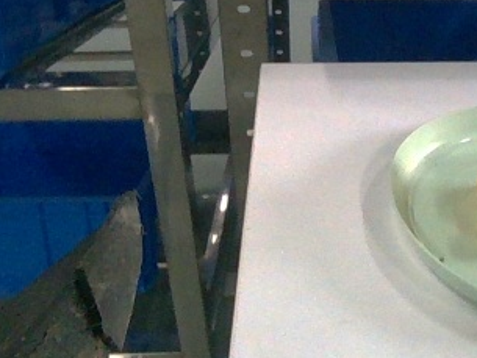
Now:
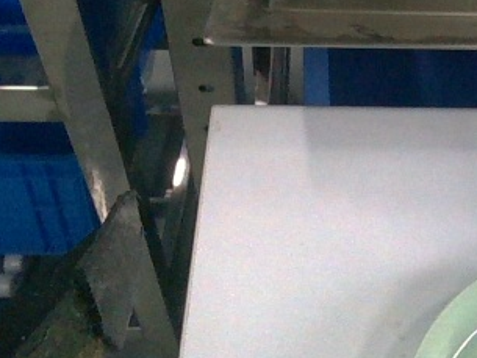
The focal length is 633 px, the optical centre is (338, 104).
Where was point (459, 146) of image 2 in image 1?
[430, 78]
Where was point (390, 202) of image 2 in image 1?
[384, 102]
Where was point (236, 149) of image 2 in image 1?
[278, 83]
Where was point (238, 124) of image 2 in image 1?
[278, 71]
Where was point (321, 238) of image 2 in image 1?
[339, 119]
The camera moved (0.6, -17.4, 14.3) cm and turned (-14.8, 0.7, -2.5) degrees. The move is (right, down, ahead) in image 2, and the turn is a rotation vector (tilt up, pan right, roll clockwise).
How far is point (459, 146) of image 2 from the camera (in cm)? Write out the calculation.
Same point in image 1: (430, 78)
Lens distortion: small
Without the rotation = (430, 78) rotated by (14.8, -0.7, 2.5) degrees = (431, -87)
Shift in y = -87 − 146 = -233 px
Pixels from centre = -87 − 104 = -191 px
Depth = (focal length × move down − pixels from centre × move ahead) / shift = (633 × (-17.4) − (-191) × 14.3) / (-233) = (-11014.2 − (-2731.3)) / (-233) = -8282.9 / (-233) = 35.5 cm
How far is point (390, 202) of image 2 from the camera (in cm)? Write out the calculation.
Same point in image 1: (384, 102)
Lens distortion: small
Without the rotation = (384, 102) rotated by (14.8, -0.7, 2.5) degrees = (381, -63)
Shift in y = -63 − 202 = -265 px
Pixels from centre = -63 − 104 = -167 px
Depth = (focal length × move down − pixels from centre × move ahead) / shift = (633 × (-17.4) − (-167) × 14.3) / (-265) = (-11014.2 − (-2388.1)) / (-265) = -8626.1 / (-265) = 32.6 cm
